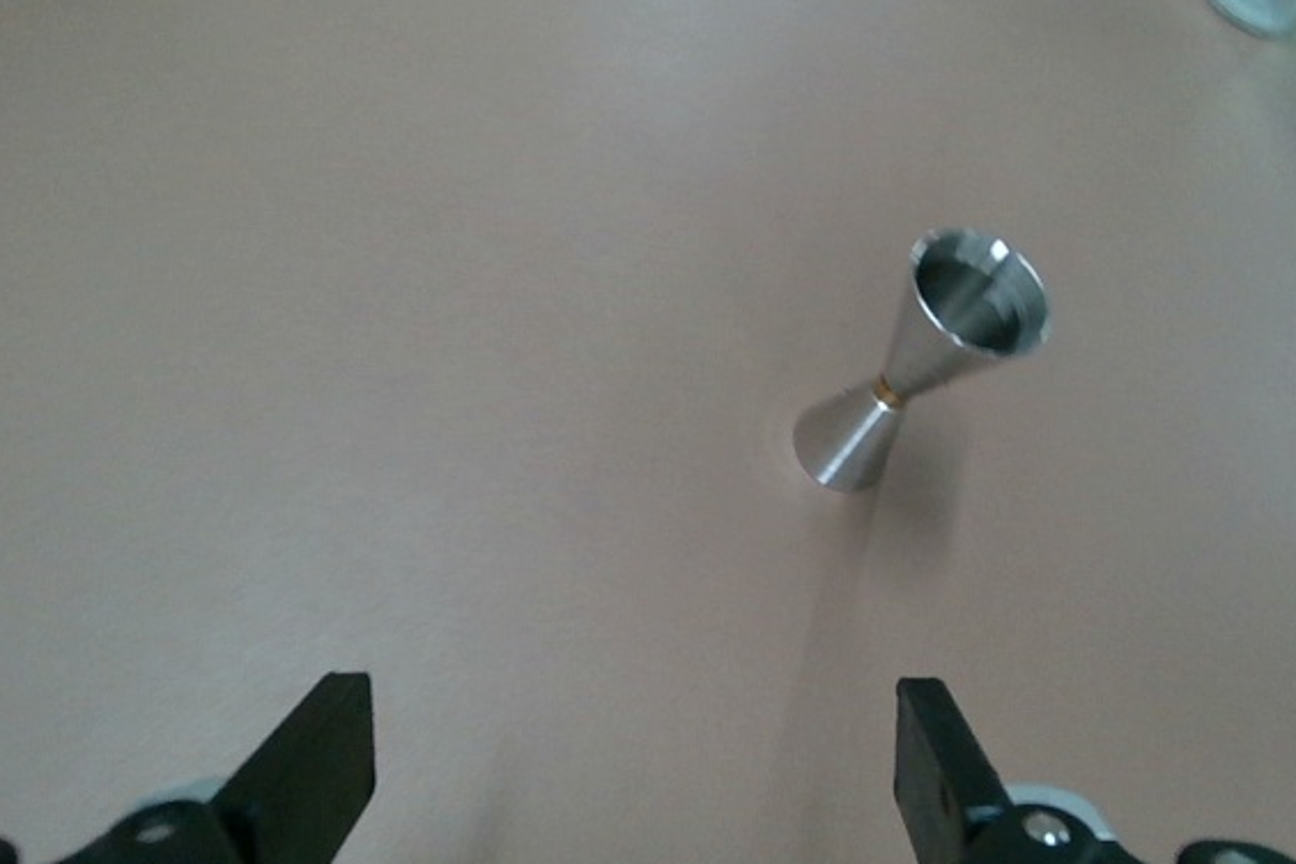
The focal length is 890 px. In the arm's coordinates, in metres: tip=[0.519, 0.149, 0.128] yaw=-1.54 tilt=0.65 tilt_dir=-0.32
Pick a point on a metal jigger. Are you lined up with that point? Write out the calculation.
Metal jigger: at (975, 306)
Going straight down, the gripper lands at: (558, 759)
Offset right in the image ≈ 0.119 m
Offset up in the image ≈ 0.130 m
Image right, in the arm's axes = (cos(yaw), sin(yaw)) = (cos(-1.54), sin(-1.54)) = (0.031, -1.000)
Image up, in the arm's axes = (-sin(yaw), cos(yaw)) = (1.000, 0.031)
Move = offset right × image right + offset up × image up = 0.119 × (0.031, -1.000) + 0.130 × (1.000, 0.031) = (0.134, -0.115) m
Goal = tip + move = (0.519, 0.149) + (0.134, -0.115) = (0.653, 0.034) m
Length of the move = √(0.134² + (-0.115)²) = 0.177 m
Lined up (within 0.02 m)? 0.177 ≥ 0.02, so no
